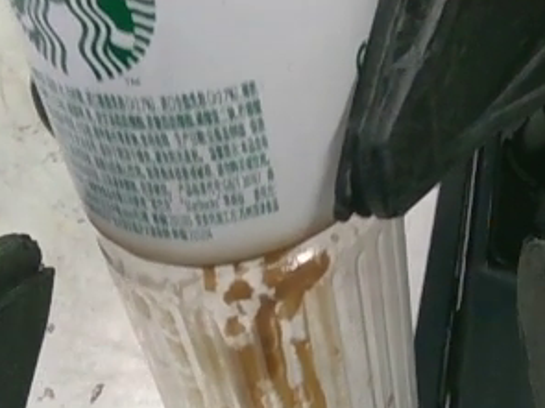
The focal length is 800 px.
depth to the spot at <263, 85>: 10.1 centimetres.
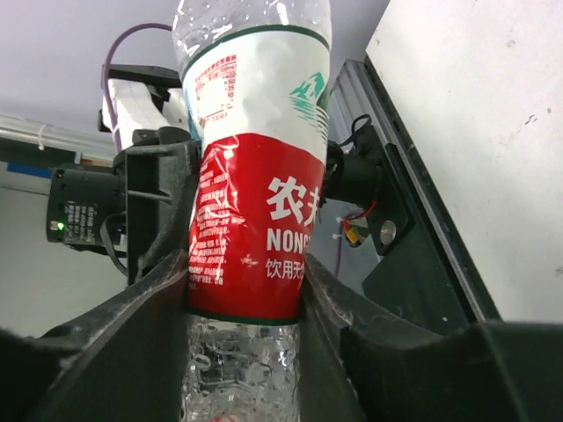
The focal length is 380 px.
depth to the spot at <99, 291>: 268.5 centimetres.
